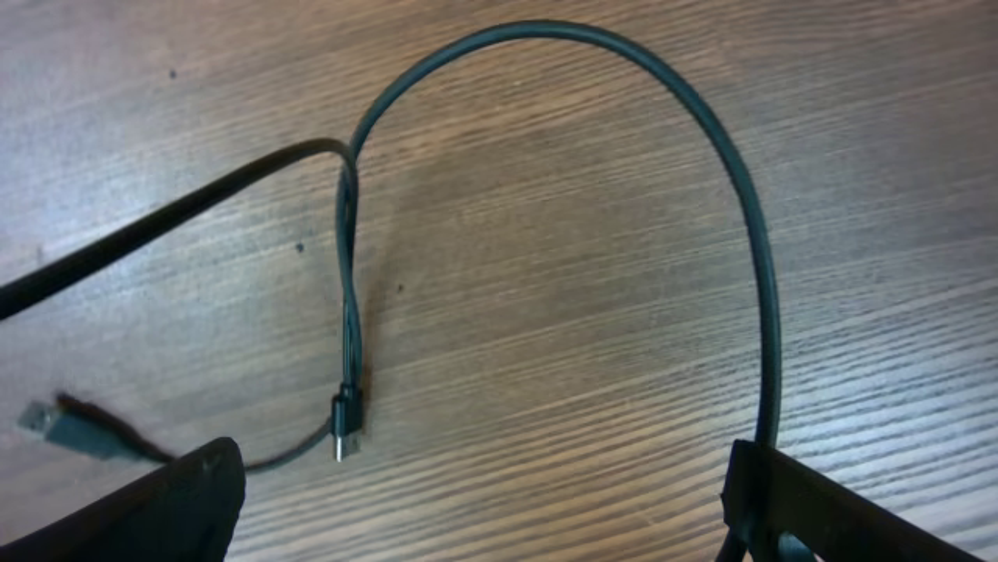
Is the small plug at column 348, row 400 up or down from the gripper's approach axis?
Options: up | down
down
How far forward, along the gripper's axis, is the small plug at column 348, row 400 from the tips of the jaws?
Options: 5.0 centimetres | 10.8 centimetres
10.8 centimetres
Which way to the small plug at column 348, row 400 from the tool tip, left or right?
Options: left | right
left
